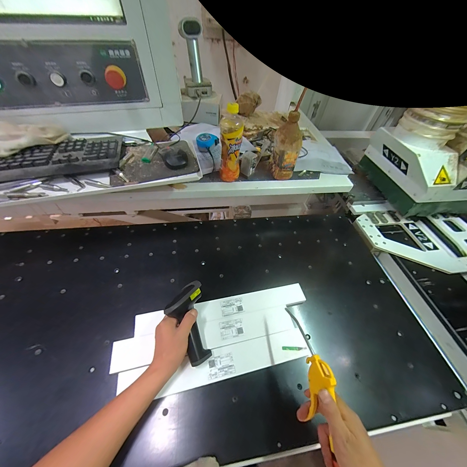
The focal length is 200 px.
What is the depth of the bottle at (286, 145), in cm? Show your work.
Edges: (293, 110), (281, 180)
True size ~ 22.4 cm
Apparent size = sqrt((293 - 281)**2 + (180 - 110)**2) = 71 px
Distance from the camera = focal length * true size / apparent size = 200 * 22.4 / 71 = 63.1 cm
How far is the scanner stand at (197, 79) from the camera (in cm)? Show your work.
Edges: (189, 16), (199, 97)
True size ~ 23.2 cm
Apparent size = sqrt((199 - 189)**2 + (97 - 16)**2) = 82 px
Distance from the camera = focal length * true size / apparent size = 200 * 23.2 / 82 = 56.6 cm
